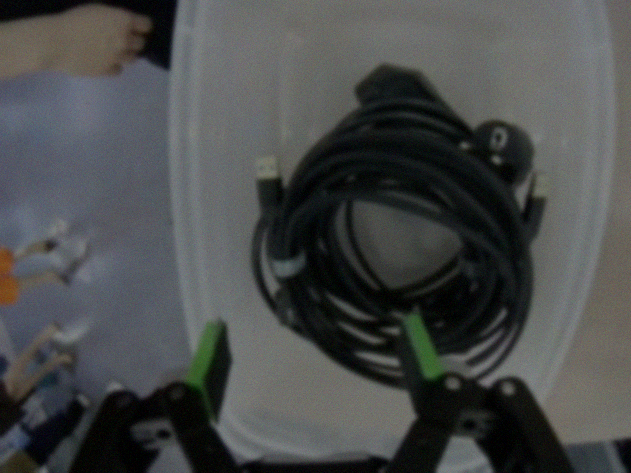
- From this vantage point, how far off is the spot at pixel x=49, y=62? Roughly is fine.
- 27 centimetres
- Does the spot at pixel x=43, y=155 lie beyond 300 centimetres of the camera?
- no
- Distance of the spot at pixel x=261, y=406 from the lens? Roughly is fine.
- 25 centimetres
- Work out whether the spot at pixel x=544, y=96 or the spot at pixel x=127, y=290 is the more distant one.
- the spot at pixel x=127, y=290
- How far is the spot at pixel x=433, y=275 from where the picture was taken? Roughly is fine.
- 25 centimetres
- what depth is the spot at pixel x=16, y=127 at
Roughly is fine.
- 147 centimetres
